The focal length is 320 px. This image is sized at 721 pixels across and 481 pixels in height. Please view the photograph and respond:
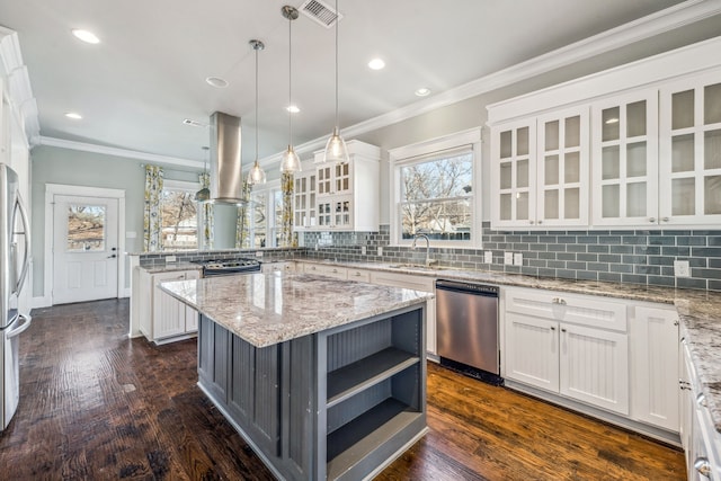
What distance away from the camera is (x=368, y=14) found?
2338 millimetres

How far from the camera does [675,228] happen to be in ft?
6.94

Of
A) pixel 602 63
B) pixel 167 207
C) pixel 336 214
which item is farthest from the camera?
pixel 167 207

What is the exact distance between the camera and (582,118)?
2457 millimetres

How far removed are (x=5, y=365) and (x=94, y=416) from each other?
0.64 metres

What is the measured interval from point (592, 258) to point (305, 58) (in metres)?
3.04

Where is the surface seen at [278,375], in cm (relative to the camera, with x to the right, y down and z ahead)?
(-42, 70, 165)

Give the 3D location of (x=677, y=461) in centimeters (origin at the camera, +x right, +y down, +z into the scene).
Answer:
(180, 126, 182)

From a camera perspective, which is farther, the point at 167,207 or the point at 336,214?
the point at 167,207

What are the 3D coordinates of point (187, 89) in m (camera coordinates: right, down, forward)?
(-1.93, -1.68, 3.57)

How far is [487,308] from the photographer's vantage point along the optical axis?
2.70 meters

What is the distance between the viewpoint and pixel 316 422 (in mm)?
1453

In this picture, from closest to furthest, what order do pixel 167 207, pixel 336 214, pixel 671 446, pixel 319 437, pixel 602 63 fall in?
pixel 319 437
pixel 671 446
pixel 602 63
pixel 336 214
pixel 167 207

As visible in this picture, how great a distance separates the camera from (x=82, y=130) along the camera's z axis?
5.02 metres

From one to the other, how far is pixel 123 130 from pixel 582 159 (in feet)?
19.9

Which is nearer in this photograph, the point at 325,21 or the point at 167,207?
the point at 325,21

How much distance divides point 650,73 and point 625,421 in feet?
7.68

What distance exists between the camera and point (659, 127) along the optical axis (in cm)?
215

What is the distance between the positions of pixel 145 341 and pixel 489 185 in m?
4.31

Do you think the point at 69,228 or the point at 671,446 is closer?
the point at 671,446

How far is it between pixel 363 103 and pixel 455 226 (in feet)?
6.11

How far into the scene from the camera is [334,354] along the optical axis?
1806 mm

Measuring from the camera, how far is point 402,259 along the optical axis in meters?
4.11
